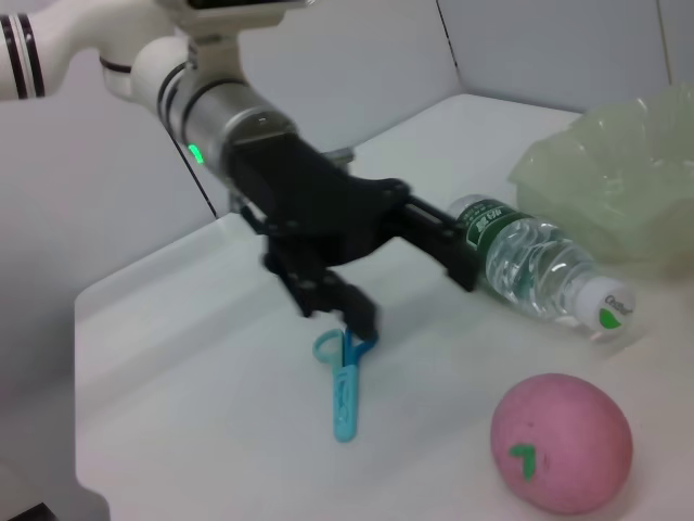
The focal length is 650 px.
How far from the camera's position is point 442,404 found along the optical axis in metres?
0.424

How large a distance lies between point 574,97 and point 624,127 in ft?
0.604

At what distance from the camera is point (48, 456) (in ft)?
2.963

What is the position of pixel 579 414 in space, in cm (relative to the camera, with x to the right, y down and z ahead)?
(10.4, 7.0, 30.6)

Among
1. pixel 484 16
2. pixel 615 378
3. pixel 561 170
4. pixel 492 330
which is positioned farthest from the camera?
pixel 484 16

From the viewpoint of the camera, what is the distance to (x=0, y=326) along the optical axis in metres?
0.819

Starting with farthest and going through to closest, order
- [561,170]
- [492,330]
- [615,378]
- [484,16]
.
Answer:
1. [484,16]
2. [561,170]
3. [492,330]
4. [615,378]

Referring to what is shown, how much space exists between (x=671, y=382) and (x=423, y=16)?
2.208 feet

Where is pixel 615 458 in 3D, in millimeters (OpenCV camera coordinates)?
(118, 89, 300)

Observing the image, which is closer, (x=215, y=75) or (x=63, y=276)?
(x=215, y=75)

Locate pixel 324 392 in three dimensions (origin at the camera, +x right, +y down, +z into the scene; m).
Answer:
(-0.021, 0.095, 0.479)

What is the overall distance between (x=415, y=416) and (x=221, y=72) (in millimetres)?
246

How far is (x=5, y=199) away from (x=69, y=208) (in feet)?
0.228

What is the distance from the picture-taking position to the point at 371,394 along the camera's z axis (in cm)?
45.7

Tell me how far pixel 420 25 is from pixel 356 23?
0.095m

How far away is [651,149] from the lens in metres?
0.559

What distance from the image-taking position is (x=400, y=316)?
1.726 ft

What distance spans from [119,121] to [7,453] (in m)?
0.465

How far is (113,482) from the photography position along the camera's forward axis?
0.482 m

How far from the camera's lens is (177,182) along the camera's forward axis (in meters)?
0.860

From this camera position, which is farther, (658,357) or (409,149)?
(409,149)

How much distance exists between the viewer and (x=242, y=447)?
0.462m

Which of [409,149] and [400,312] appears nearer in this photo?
[400,312]
